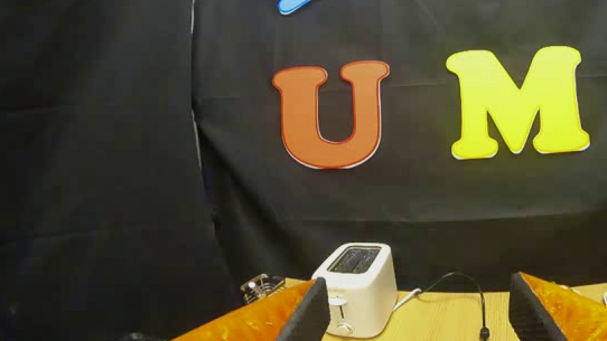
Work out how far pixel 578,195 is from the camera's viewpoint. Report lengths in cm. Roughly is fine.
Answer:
Close to 65 cm.
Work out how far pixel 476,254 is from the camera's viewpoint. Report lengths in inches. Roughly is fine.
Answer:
About 31 in.
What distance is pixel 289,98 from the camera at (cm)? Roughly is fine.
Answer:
The camera is 92 cm from pixel 289,98.
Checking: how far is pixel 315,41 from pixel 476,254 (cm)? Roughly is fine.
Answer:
About 74 cm apart.
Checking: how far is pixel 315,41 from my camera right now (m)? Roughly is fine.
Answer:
I'd say 0.88 m.
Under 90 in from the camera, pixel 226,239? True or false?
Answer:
true
